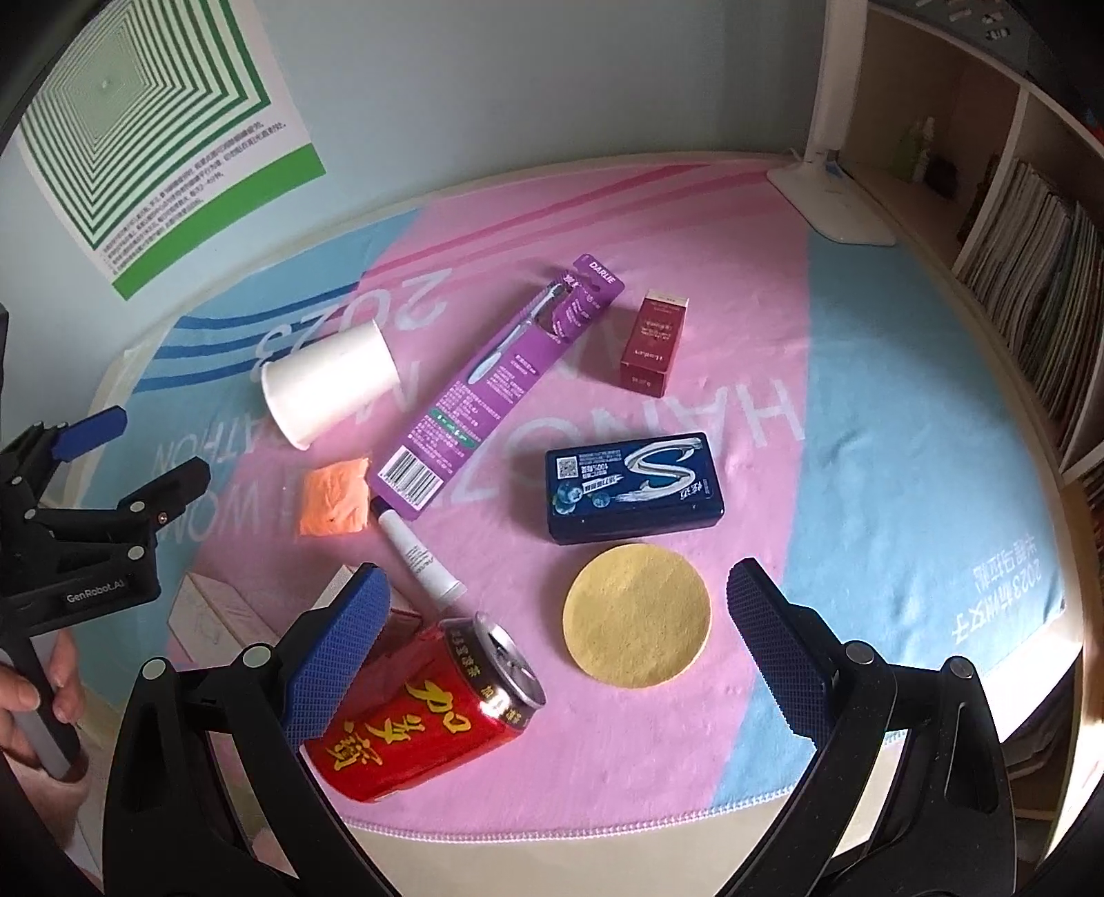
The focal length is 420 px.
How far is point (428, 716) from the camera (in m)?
0.136
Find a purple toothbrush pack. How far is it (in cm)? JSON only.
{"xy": [496, 384], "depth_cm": 26.9}
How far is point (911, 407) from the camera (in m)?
0.231
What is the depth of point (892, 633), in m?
0.172
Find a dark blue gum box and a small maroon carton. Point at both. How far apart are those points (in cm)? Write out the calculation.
Dark blue gum box: at (633, 487), depth ≈ 21.6 cm
Small maroon carton: at (651, 343), depth ≈ 24.6 cm
Offset in the image plane ≈ 8.5 cm
Depth offset = 24.6 - 21.6 = 3.0 cm
Straight-line distance = √(offset in the image plane² + depth offset²) = √(8.5² + 3.0²) = 9.0 cm
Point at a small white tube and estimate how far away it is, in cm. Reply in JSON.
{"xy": [419, 557], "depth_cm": 22.5}
